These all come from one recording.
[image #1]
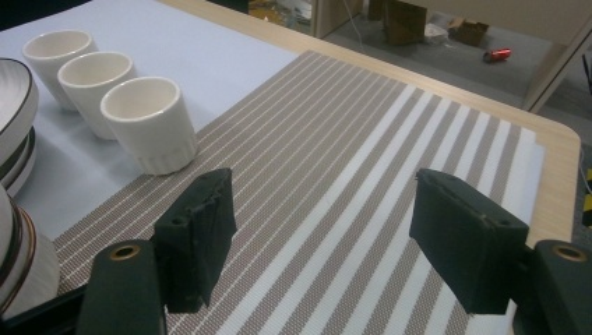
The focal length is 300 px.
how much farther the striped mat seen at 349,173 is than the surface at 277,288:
72 mm.
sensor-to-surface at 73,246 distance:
234 mm.
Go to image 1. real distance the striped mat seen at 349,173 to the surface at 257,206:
93 mm.
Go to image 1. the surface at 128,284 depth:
54 mm.
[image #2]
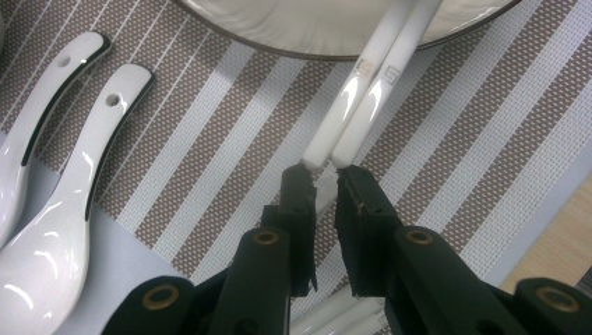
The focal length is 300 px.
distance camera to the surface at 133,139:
143 mm.
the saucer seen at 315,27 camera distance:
124 mm.
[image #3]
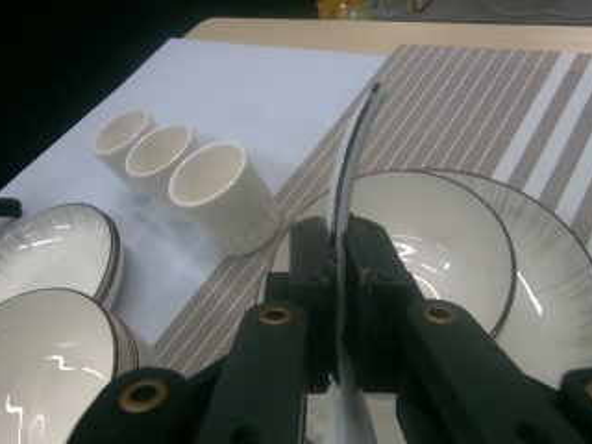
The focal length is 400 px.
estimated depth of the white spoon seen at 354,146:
106 mm.
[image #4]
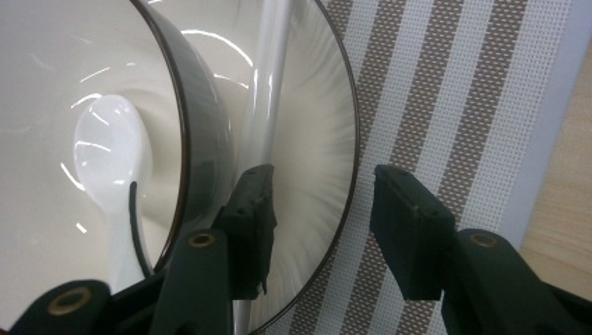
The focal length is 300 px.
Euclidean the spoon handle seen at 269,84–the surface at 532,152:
111 mm.
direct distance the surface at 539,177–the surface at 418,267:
84 mm.
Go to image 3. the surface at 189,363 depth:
276 mm.
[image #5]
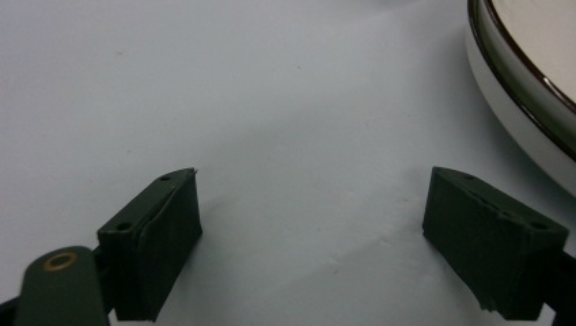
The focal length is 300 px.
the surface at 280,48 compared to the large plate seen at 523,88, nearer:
The large plate seen at 523,88.
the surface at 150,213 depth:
65 mm.
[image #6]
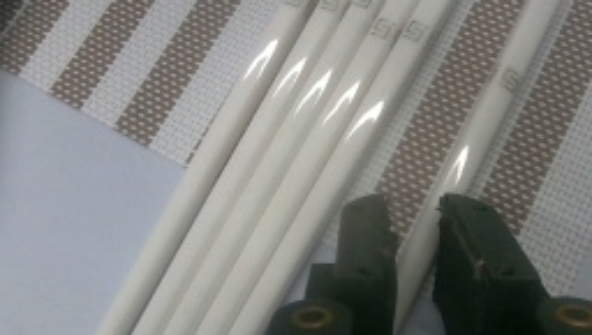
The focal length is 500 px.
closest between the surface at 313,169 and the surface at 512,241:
The surface at 512,241.
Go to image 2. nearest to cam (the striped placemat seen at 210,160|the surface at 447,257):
The surface at 447,257.
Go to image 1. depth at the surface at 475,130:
335 mm.
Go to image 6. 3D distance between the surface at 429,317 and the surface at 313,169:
45 mm.
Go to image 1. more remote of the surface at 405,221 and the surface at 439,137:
The surface at 439,137.
